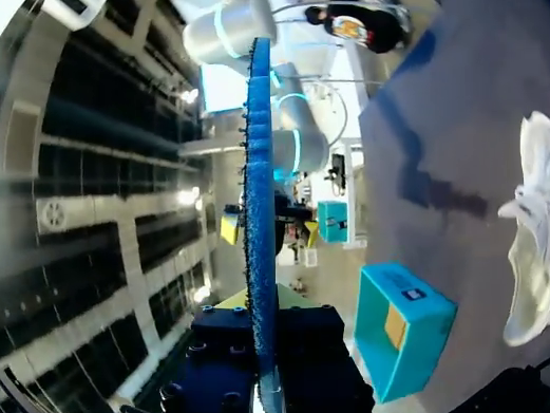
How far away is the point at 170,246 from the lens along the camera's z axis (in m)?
6.281

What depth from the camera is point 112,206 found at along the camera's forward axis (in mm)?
4232

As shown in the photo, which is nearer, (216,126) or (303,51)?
(303,51)

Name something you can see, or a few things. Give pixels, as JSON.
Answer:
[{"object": "insole", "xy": [261, 204]}]

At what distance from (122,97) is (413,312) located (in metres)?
6.288

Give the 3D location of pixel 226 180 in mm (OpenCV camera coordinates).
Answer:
(-1659, -899, 7485)

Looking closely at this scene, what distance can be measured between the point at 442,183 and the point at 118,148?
5.875 m

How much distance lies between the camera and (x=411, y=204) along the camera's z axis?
1.935ft

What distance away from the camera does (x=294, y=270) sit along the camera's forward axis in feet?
25.221

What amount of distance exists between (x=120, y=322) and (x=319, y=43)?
6977mm

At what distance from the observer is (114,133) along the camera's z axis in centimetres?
411.7

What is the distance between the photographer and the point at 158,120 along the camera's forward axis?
551.5 cm

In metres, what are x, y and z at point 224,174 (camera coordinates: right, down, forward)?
(-1.732, -1.080, 7.460)

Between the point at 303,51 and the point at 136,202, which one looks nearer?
the point at 303,51

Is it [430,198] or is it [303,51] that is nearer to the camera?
[430,198]

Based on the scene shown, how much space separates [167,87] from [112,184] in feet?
11.774

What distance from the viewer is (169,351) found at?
5.395 meters

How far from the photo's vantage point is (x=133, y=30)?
146.24 inches
